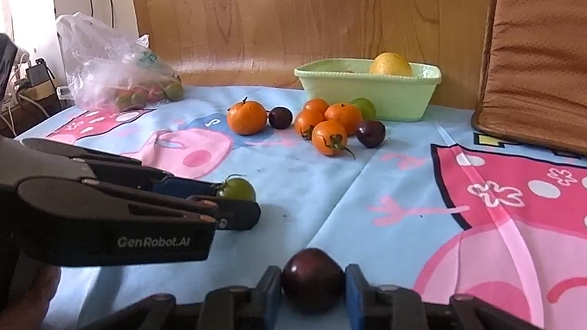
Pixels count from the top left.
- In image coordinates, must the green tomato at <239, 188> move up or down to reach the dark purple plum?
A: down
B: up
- A
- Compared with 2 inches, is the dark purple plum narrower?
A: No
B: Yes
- B
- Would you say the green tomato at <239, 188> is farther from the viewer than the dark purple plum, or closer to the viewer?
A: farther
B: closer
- A
